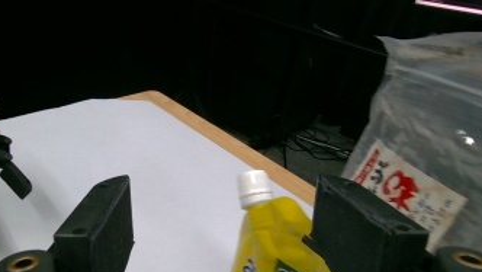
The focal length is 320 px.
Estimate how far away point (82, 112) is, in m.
0.651
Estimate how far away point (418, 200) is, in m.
0.197
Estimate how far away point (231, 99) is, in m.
1.830
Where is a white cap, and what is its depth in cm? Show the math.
Location: (254, 185)
Edges: (249, 170), (257, 203)
Size in pixels = √((257 - 249)² + (203 - 170)²) = 34 px
Real size ≈ 2.1 cm
Depth = focal length × real size / size in pixels = 320 × 2.1 / 34 = 19.8 cm
